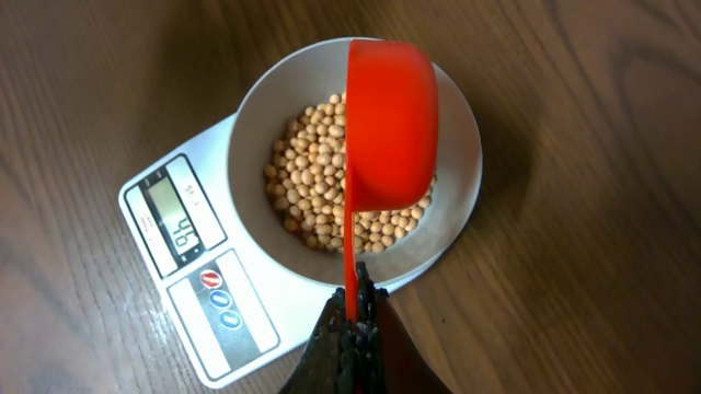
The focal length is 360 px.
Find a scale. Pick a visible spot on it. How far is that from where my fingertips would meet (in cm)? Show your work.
Where the fingertips would meet: at (346, 325), depth: about 9.5 cm
Scale: at (242, 324), depth: about 22.2 cm
Ahead = object depth - fingertip depth = 22.2 - 9.5 = 12.7 cm
Right of the fingertips: about -6.5 cm
Down from the fingertips: about 4.6 cm
Straight-line distance = sqrt(ahead^2 + right^2 + down^2) = sqrt(12.7^2 + (-6.5)^2 + 4.6^2) = 15.0 cm
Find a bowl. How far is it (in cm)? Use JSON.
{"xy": [305, 78], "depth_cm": 18.6}
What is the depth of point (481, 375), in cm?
22.6
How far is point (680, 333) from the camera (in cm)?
22.1
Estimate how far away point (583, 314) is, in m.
0.23
